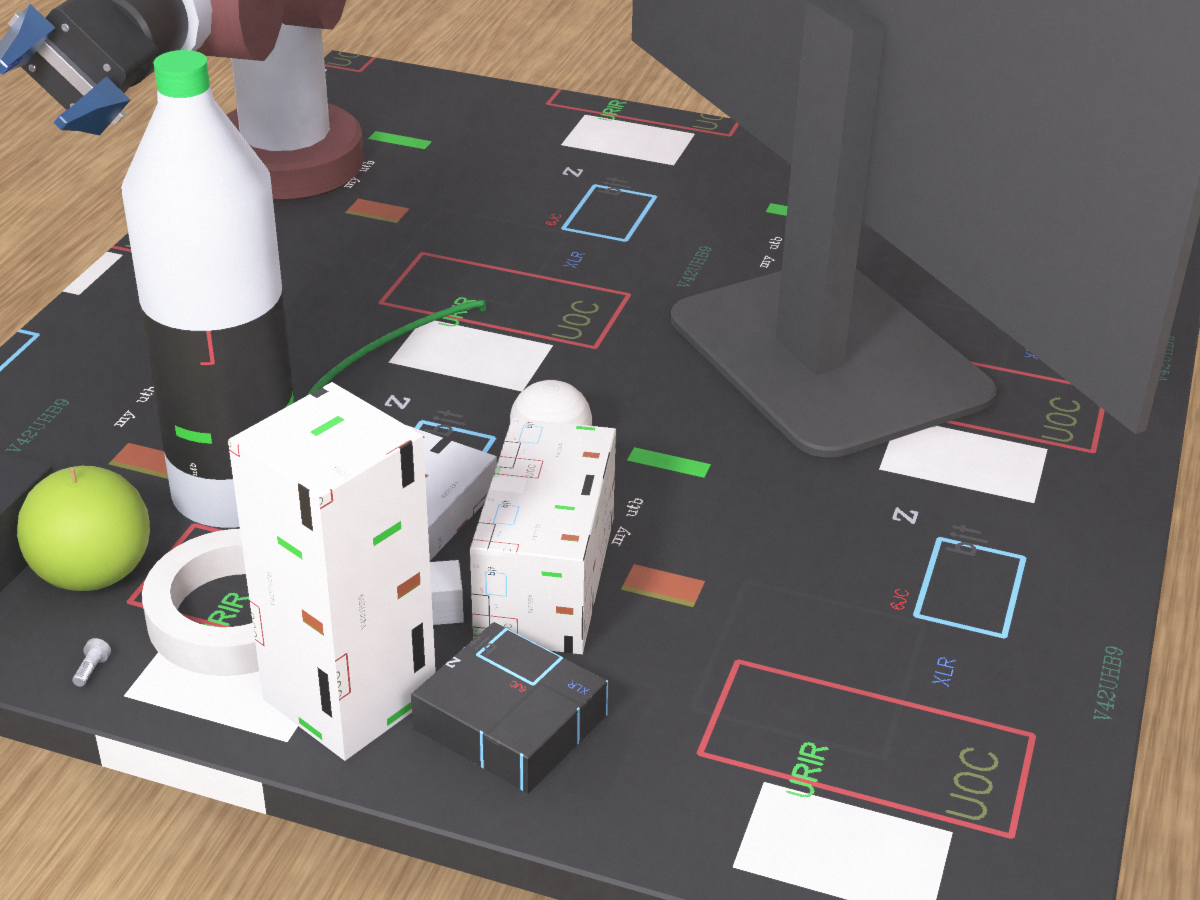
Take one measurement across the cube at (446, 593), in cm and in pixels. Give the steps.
True size ≈ 3.8 cm
Endpoints: (445, 561), (448, 623)
Size in the image = √((448 - 445)² + (623 - 561)²) = 62 px
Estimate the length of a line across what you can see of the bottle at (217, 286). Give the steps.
True size ≈ 8.6 cm
Endpoints: (139, 299), (280, 277)
Size in the image = √((280 - 139)² + (299 - 277)²) = 143 px
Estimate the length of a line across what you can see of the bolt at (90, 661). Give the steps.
True size ≈ 3.1 cm
Endpoints: (79, 685), (102, 640)
Size in the image = √((102 - 79)² + (685 - 640)²) = 51 px
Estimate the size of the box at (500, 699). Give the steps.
True size ≈ 9.0 cm
Endpoints: (442, 666), (578, 743)
Size in the image = √((578 - 442)² + (743 - 666)²) = 156 px
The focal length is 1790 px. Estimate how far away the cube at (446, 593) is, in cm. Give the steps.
Depth = focal length × true size / size in the image = 1790 × 3.8 / 62 = 109.7 cm
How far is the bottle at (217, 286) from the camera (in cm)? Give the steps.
Depth = focal length × true size / size in the image = 1790 × 8.6 / 143 = 107.7 cm
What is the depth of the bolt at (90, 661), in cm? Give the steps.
Depth = focal length × true size / size in the image = 1790 × 3.1 / 51 = 108.8 cm
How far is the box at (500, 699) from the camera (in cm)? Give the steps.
Depth = focal length × true size / size in the image = 1790 × 9.0 / 156 = 103.3 cm
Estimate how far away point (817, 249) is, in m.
1.265
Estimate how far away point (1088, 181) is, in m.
1.032
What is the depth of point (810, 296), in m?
1.291
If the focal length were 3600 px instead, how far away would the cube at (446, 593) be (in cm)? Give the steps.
Depth = focal length × true size / size in the image = 3600 × 3.8 / 62 = 220.6 cm
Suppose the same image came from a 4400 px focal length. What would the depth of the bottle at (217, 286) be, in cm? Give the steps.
Depth = focal length × true size / size in the image = 4400 × 8.6 / 143 = 264.6 cm
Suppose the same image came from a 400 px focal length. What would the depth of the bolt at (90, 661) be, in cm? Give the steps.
Depth = focal length × true size / size in the image = 400 × 3.1 / 51 = 24.3 cm
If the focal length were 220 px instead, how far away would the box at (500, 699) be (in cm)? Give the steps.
Depth = focal length × true size / size in the image = 220 × 9.0 / 156 = 12.7 cm
